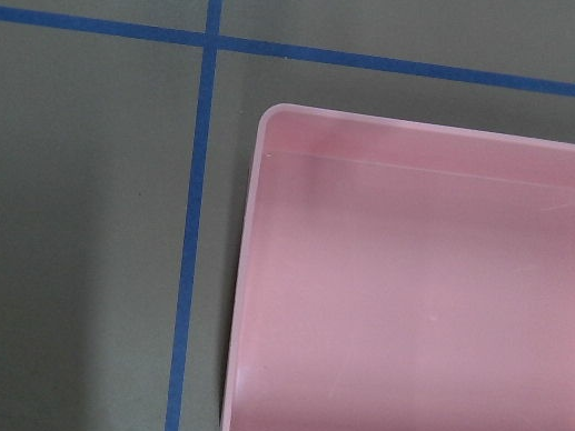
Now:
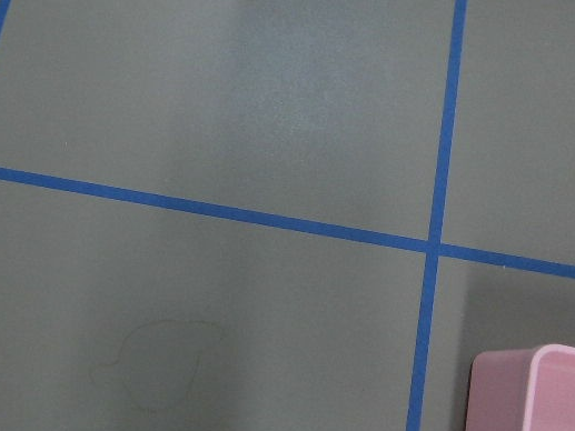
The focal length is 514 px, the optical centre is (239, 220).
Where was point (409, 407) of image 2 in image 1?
[187, 208]
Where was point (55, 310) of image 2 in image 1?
out of view
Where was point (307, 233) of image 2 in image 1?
[69, 30]
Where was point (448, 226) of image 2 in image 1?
[227, 16]
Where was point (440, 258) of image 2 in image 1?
[219, 51]
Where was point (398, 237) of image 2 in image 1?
[172, 30]
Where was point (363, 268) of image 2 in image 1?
[134, 66]
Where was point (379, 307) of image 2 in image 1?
[153, 108]
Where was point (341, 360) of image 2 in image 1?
[115, 166]
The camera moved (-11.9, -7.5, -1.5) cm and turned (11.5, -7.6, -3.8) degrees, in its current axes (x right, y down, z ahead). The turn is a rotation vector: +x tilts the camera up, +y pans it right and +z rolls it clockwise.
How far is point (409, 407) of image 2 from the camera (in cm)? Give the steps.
In image 1: (187, 208)
Lens distortion: small
With the camera's turn undone = (187, 208) rotated by (-11.5, 7.6, 3.8) degrees = (253, 311)
Shift in x = 253 - 409 = -156 px
Pixels from centre = 253 - 239 = 14 px
Depth = (focal length · move right - pixels from centre · move ahead) / shift = (514 · (-11.9) - 14 · (-1.5)) / (-156) = (-6116.6 - (-21)) / (-156) = -6095.6 / (-156) = 39.1 cm
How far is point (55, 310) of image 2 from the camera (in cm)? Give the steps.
In image 1: out of view, so can't triangulate
Depth by eye ≈ 40.9 cm
